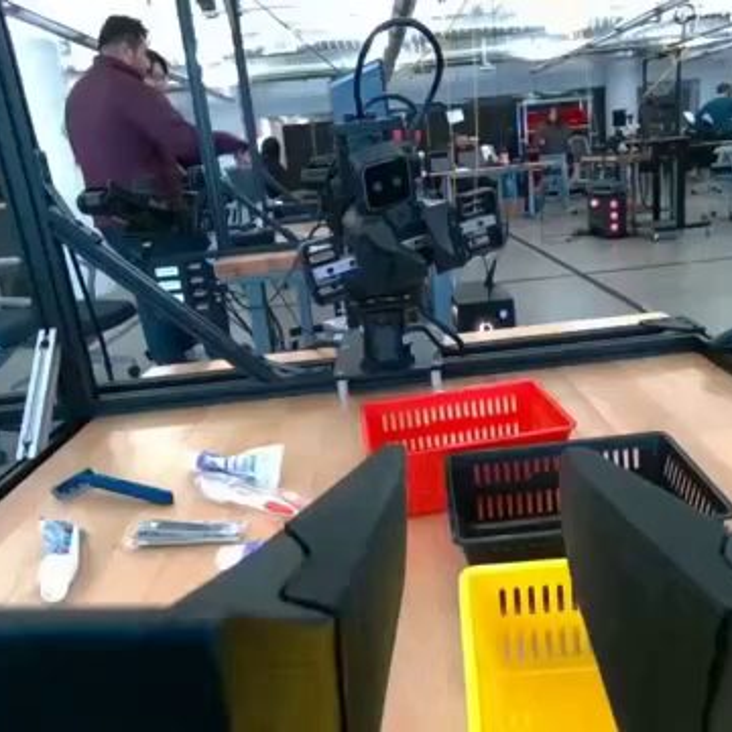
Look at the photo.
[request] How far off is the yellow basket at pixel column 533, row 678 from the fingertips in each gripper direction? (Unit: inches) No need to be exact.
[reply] 2 inches right, then 8 inches down, then 6 inches forward
